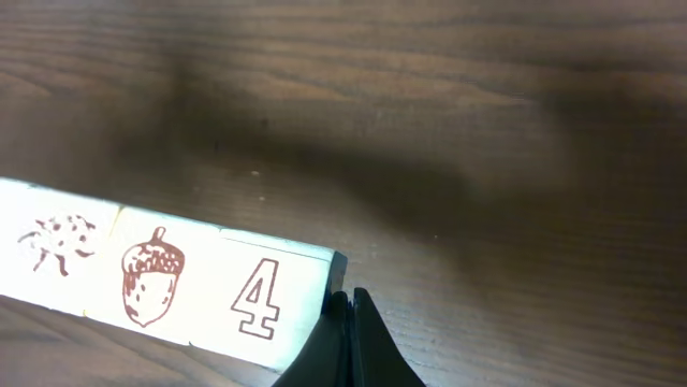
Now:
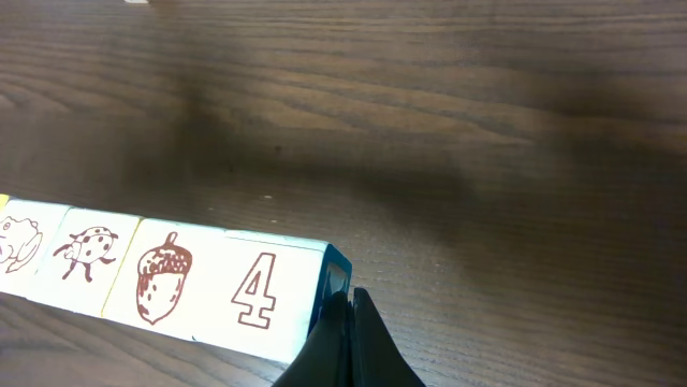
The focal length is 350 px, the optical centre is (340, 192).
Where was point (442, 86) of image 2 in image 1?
[439, 47]
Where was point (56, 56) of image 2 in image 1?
[35, 38]
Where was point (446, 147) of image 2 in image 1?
[443, 112]
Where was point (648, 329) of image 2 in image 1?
[672, 300]
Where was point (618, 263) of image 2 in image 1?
[637, 230]
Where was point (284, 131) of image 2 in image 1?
[271, 104]
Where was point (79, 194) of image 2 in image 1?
[62, 178]
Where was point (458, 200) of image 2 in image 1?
[458, 168]
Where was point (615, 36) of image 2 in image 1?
out of view
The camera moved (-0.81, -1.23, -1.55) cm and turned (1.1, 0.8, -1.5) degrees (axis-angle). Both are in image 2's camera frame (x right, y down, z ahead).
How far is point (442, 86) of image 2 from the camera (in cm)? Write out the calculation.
Match in image 1: (439, 47)
Lens distortion: small
Corrected for the turn = (439, 47) rotated by (-1.1, -0.8, 1.5) degrees = (437, 58)
Disparity in y = 58 - 86 = -28 px
Pixels from centre = 58 - 192 = -134 px
Depth = (focal length * move down - pixels from centre * move ahead) / disparity = (350 * (-1.23) - (-134) * (-1.55)) / (-28) = (-430.5 - 207.7) / (-28) = -638.2 / (-28) = 22.8 cm
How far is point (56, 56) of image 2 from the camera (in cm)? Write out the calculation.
Match in image 1: (35, 38)
Lens distortion: small
Corrected for the turn = (35, 38) rotated by (-1.1, -0.8, 1.5) degrees = (33, 36)
Disparity in x = 33 - 56 = -23 px
Pixels from centre = 33 - 340 = -307 px
Depth = (focal length * move right - pixels from centre * move ahead) / disparity = (350 * (-0.81) - (-307) * (-1.55)) / (-23) = (-283.5 - 475.85) / (-23) = -759.35 / (-23) = 33.0 cm
